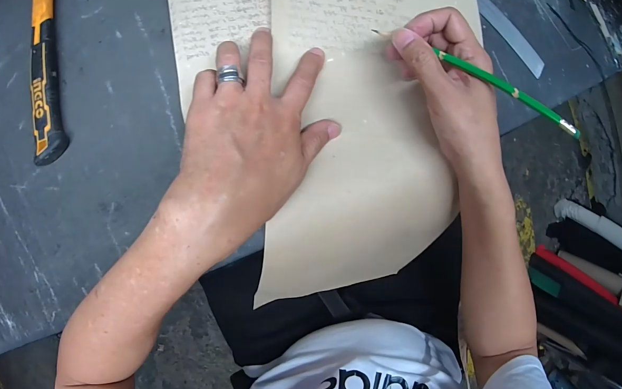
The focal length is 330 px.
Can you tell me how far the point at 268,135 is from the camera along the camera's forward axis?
0.218 m

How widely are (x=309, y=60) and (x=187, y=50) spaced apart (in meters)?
0.112

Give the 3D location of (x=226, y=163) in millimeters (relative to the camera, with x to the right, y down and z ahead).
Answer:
(-52, -20, 196)

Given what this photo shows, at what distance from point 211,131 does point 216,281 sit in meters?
0.313

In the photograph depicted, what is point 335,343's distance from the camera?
14.05 inches

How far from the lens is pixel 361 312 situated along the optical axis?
0.440 meters

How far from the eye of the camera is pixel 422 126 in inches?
11.30

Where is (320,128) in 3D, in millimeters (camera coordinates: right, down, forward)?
(9, -54, 265)

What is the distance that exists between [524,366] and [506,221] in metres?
0.152

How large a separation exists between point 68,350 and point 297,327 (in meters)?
0.320

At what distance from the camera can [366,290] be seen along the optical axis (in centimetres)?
44.4

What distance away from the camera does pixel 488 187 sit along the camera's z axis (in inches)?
9.47

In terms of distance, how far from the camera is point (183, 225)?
7.21 inches

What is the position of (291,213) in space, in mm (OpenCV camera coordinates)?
(-17, 17, 282)

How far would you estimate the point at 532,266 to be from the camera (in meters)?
1.282

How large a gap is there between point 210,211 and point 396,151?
177 millimetres

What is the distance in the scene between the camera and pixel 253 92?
8.94 inches
